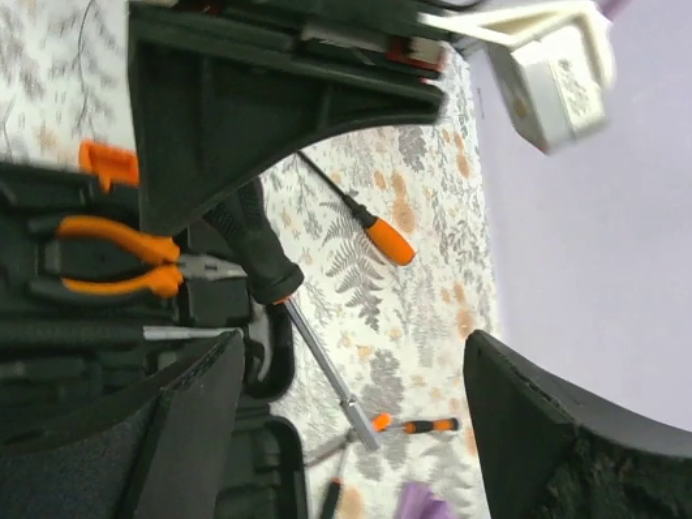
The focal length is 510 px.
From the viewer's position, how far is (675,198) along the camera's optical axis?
2.120ft

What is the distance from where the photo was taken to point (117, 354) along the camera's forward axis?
31.6 cm

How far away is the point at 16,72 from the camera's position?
323mm

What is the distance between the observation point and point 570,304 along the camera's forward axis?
709 mm

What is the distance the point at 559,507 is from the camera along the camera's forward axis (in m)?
0.077

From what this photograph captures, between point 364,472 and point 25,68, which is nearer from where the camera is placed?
point 25,68

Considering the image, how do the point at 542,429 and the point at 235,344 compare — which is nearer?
the point at 542,429

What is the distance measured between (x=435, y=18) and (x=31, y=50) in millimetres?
298

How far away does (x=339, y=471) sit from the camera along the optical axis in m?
0.443

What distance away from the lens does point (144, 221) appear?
198 millimetres

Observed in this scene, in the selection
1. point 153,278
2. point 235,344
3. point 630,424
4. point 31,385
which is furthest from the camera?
point 153,278

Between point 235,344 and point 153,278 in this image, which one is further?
point 153,278

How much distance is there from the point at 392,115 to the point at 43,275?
230 millimetres

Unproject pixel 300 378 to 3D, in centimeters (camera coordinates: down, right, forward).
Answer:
(10.3, -3.9, 43.6)

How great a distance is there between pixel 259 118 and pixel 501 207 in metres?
0.703

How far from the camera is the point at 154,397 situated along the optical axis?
0.092 meters

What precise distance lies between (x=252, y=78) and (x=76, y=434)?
0.127 m

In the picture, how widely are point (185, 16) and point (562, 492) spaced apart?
15.0 cm

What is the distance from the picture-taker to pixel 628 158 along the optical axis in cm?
69.8

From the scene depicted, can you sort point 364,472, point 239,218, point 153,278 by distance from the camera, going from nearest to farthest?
point 239,218
point 153,278
point 364,472

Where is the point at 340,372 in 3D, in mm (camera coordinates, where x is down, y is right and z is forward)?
(106, -5, 475)

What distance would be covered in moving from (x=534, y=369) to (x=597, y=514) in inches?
1.74

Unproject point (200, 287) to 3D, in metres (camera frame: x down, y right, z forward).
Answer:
(0.019, -0.100, 0.352)
